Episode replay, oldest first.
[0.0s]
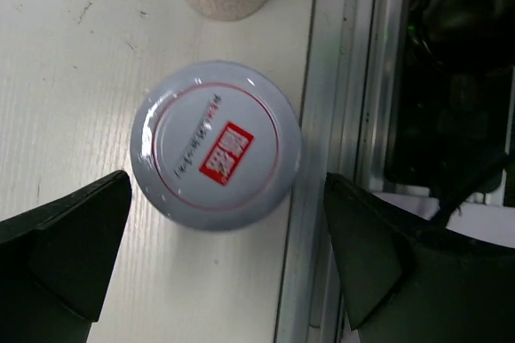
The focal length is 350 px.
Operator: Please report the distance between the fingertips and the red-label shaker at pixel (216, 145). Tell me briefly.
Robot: approx 3.4 cm
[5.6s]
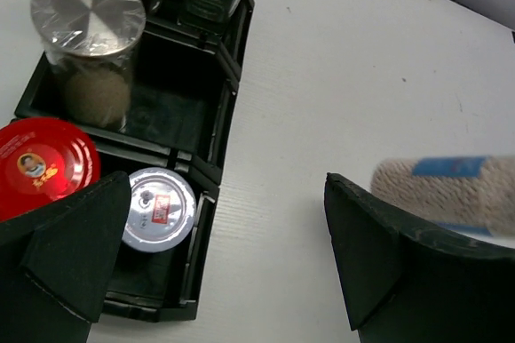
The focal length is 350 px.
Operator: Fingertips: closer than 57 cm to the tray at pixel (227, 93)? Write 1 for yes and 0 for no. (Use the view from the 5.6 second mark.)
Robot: 1
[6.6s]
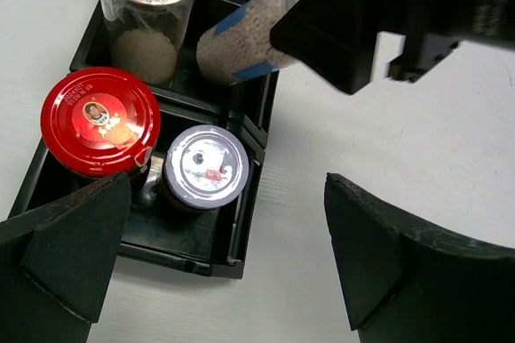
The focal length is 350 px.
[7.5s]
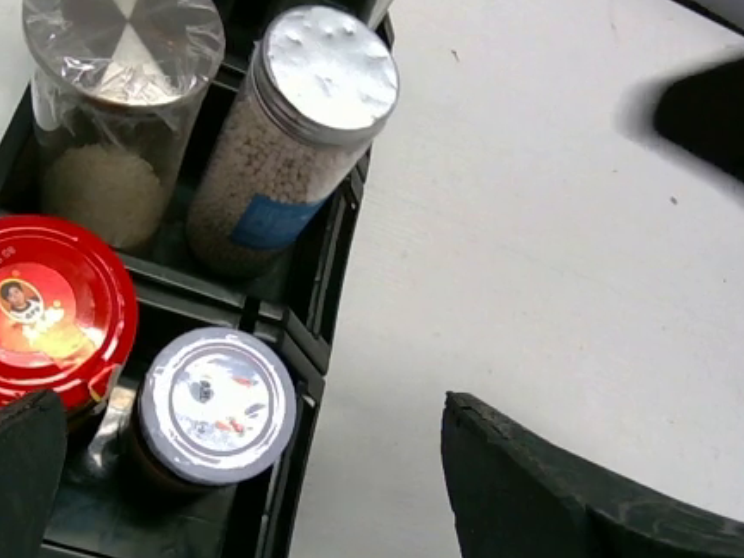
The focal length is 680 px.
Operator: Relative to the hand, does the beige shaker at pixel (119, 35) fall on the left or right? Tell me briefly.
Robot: Left, as far as I can tell.
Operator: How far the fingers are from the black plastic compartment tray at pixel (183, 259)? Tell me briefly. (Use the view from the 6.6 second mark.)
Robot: Roughly 12.1 cm.
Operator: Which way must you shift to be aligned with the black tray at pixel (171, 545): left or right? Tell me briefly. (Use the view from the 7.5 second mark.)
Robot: Pretty sure it's left.
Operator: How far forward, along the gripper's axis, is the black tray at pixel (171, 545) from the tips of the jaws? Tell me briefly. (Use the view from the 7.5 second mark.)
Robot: 4.5 cm or so.
